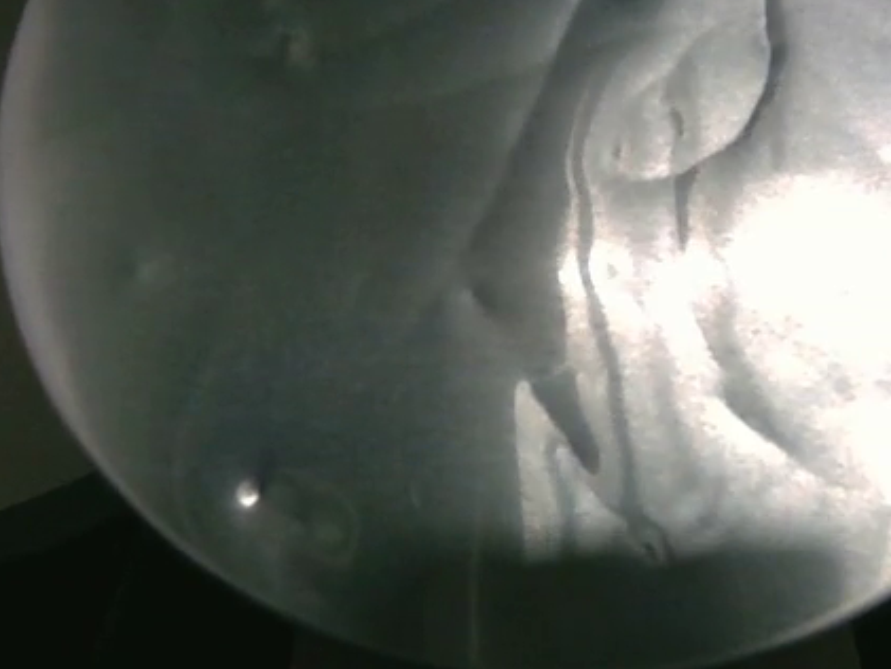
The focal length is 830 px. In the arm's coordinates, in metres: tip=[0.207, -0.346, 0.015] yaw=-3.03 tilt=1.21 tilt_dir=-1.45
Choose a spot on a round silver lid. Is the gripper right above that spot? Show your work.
Round silver lid: at (568, 195)
Going straight down, the gripper lands at: (572, 387)
Offset right in the picture: about 0.003 m
Offset up in the picture: about 0.002 m
Picture right, in the arm's axes = (cos(yaw), sin(yaw)) = (cos(-3.03), sin(-3.03)) = (-0.994, -0.111)
Picture up, in the arm's axes = (-sin(yaw), cos(yaw)) = (0.111, -0.994)
Move = offset right * picture right + offset up * picture up = 0.003 * (-0.994, -0.111) + 0.002 * (0.111, -0.994) = (-0.003, -0.002) m
Target = tip + move = (0.207, -0.346) + (-0.003, -0.002) = (0.204, -0.348) m
Distance to move = sqrt((-0.003)^2 + (-0.002)^2) = 0.004 m
Lined up (within 0.02 m)? 0.004 < 0.02, so yes
